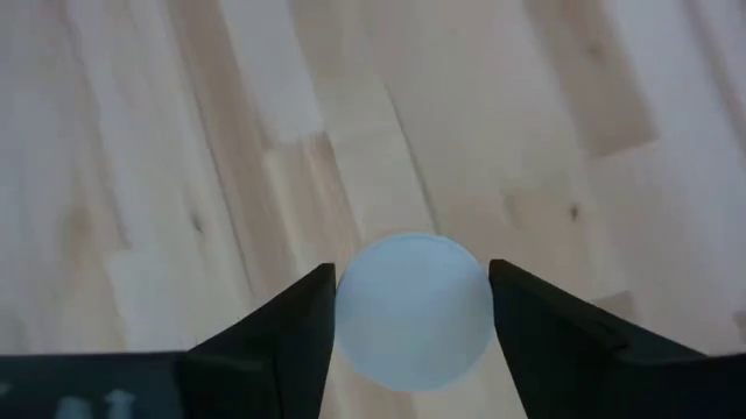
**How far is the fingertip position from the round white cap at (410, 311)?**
1.1 centimetres from the fingertips.

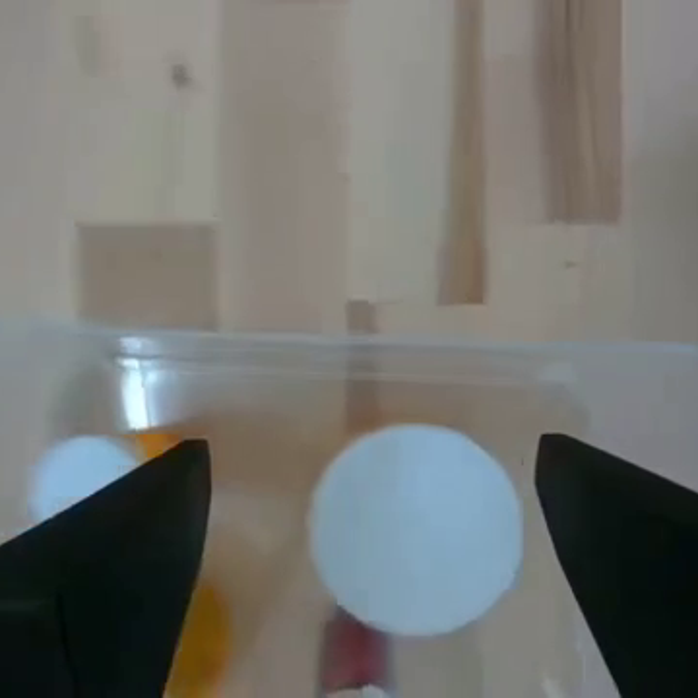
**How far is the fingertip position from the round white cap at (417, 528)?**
2.7 centimetres from the fingertips.

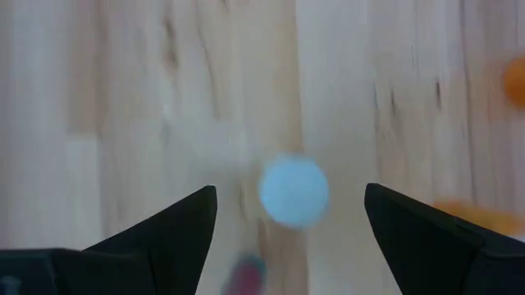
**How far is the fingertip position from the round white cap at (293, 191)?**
0.8 centimetres from the fingertips.

